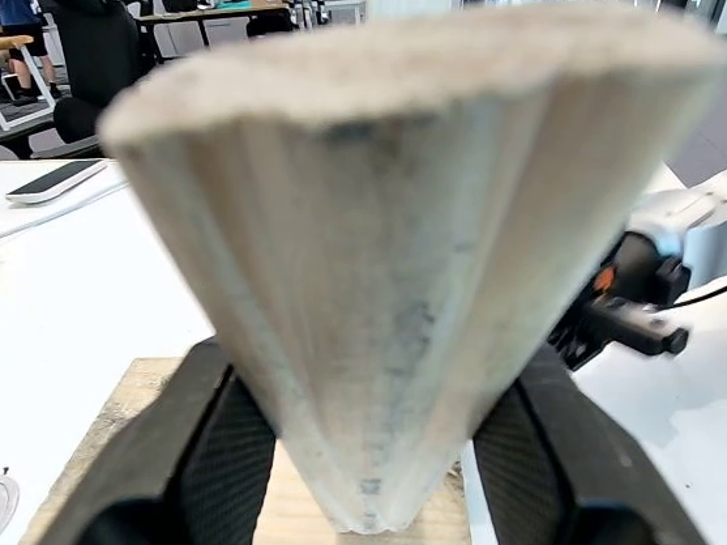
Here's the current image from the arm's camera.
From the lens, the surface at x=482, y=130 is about 3.7 centimeters away.
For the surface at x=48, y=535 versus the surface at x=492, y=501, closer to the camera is the surface at x=48, y=535.
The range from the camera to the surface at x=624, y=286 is 23.0 centimeters.
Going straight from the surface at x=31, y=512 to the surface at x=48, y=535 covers 26.3 centimeters.
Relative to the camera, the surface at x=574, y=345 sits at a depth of 22.4 centimeters.
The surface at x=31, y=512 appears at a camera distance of 22.3 centimeters.
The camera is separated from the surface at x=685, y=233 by 22.8 centimeters.
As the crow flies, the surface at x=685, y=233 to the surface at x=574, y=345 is 9.1 centimeters.
